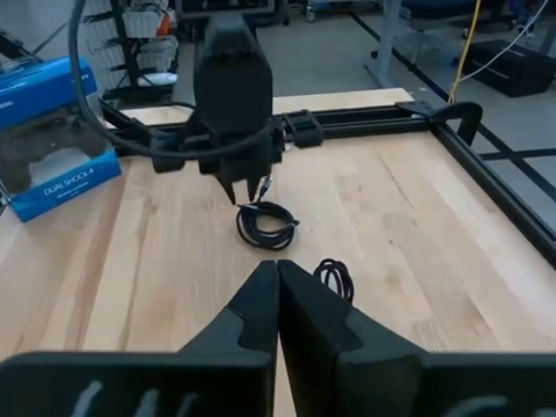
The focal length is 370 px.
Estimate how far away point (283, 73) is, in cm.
287.0
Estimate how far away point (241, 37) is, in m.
0.256
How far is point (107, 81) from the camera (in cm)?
250.8
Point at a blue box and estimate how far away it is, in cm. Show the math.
Pixel: (49, 158)
Opposite edges: (4, 75), (67, 200)
Span in pixels = √((67 - 4)² + (200 - 75)²) = 140 px
Real span ≈ 18.7 cm
Depth = focal length · real span / span in pixels = 370 · 18.7 / 140 = 49.4 cm
